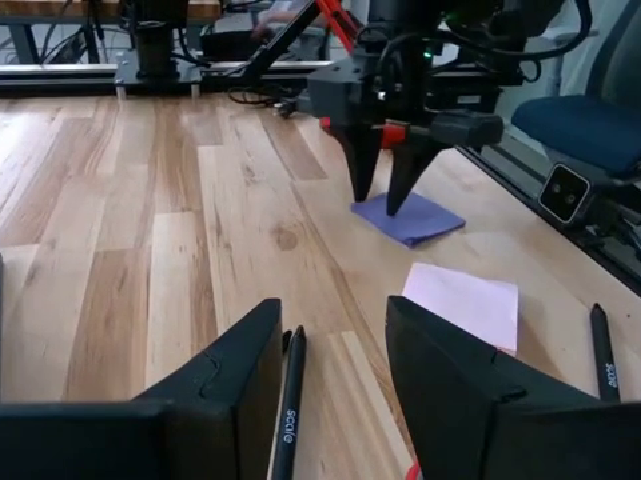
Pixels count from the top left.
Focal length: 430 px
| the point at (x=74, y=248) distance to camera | 13.3in |
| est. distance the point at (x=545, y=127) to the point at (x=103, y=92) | 66.0in |
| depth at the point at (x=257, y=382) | 2.8in |
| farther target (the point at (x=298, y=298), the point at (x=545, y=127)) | The point at (x=545, y=127) |
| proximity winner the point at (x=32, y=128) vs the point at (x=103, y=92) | The point at (x=32, y=128) |
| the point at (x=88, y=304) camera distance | 11.4in |
